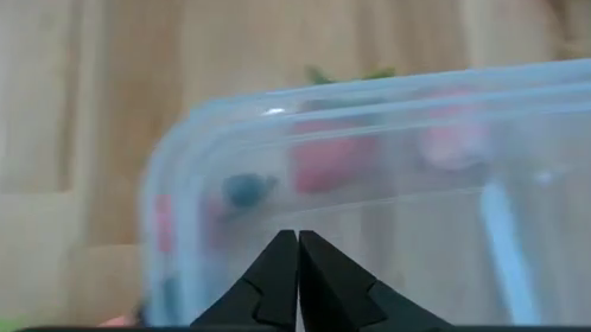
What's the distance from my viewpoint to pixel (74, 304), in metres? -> Pixel (74, 304) appears at a camera distance of 0.137 m.
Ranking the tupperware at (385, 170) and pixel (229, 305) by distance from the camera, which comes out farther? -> Checking the tupperware at (385, 170) against pixel (229, 305), the farther from the camera turns out to be the tupperware at (385, 170).
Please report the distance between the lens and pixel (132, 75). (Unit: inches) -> The camera is separated from pixel (132, 75) by 6.5 in.
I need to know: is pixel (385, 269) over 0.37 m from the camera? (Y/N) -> N.
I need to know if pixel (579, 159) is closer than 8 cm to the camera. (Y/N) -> N.
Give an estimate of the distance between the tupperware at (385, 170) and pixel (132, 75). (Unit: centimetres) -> The distance of the tupperware at (385, 170) from pixel (132, 75) is about 11.6 cm.
